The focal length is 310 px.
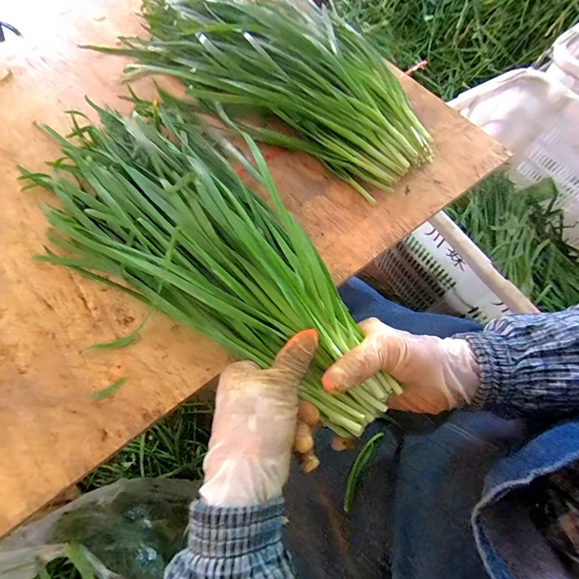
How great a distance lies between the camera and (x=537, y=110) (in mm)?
758

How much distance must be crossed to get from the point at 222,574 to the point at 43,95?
1.872ft

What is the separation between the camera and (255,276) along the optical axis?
0.259 meters

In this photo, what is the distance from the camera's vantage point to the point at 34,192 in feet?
1.184

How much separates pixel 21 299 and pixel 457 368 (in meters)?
0.399

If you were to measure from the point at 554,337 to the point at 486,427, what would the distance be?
0.351 ft

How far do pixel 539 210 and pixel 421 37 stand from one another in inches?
30.85

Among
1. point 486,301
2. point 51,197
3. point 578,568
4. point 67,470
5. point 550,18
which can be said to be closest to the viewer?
point 578,568

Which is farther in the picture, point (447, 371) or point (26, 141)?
point (26, 141)

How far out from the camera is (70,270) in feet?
1.055

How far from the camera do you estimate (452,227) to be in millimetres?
532

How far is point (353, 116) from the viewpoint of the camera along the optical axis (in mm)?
354

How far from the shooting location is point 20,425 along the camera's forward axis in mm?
267

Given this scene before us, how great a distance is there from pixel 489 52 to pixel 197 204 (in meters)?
1.343

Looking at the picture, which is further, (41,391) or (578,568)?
(41,391)

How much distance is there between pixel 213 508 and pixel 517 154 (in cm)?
107.4

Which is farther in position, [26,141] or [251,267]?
[26,141]

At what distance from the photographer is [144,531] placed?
1.186 feet

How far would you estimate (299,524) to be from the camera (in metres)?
0.319

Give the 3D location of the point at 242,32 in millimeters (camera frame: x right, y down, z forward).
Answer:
(-61, -334, 408)

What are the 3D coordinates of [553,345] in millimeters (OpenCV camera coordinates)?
(196, 42, 233)

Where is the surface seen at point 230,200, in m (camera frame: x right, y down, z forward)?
(-0.054, -0.081, 0.286)

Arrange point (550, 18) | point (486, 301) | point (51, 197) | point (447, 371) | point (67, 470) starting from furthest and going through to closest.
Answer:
point (550, 18) > point (486, 301) > point (51, 197) > point (67, 470) > point (447, 371)
